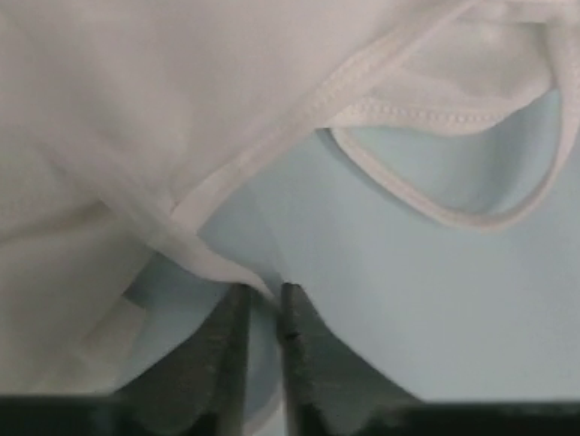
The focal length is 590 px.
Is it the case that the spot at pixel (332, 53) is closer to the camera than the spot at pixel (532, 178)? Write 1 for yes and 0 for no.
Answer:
1
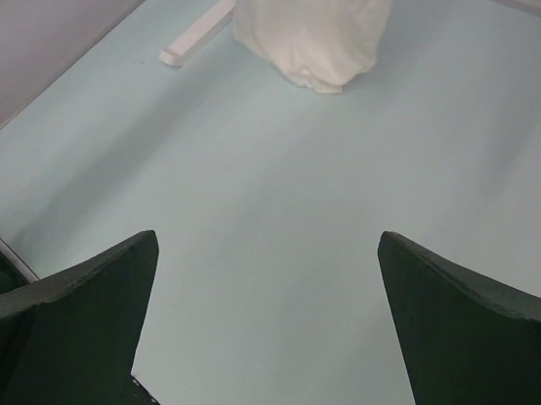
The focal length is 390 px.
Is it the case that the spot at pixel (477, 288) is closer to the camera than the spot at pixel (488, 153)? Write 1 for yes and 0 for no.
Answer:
1
